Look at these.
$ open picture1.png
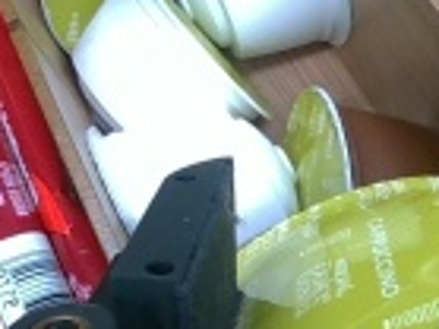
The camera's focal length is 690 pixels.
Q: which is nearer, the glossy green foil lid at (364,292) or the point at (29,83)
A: the glossy green foil lid at (364,292)
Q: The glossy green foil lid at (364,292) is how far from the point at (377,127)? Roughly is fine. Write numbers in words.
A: six centimetres
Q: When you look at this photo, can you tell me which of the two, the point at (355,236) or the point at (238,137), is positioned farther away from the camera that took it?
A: the point at (238,137)
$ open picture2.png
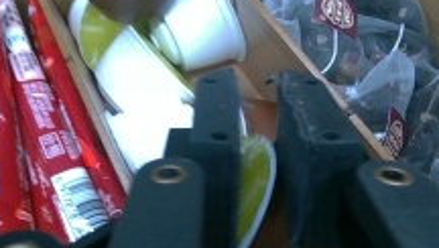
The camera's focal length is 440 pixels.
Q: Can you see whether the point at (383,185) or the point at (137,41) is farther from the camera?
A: the point at (137,41)
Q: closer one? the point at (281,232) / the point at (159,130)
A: the point at (281,232)
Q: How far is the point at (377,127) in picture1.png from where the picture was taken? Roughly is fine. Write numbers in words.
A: fourteen centimetres
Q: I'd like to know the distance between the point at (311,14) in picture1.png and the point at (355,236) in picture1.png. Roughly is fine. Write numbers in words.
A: nine centimetres
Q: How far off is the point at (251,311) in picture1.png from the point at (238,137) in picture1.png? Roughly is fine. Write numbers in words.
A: six centimetres
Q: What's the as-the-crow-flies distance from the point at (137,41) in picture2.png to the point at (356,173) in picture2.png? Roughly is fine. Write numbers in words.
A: thirteen centimetres
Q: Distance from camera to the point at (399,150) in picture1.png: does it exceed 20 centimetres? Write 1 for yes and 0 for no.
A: 0
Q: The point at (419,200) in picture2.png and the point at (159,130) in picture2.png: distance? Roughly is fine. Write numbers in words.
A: eleven centimetres
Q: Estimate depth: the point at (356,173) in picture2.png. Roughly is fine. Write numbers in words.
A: seven centimetres
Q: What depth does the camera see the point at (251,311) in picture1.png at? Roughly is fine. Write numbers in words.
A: nine centimetres
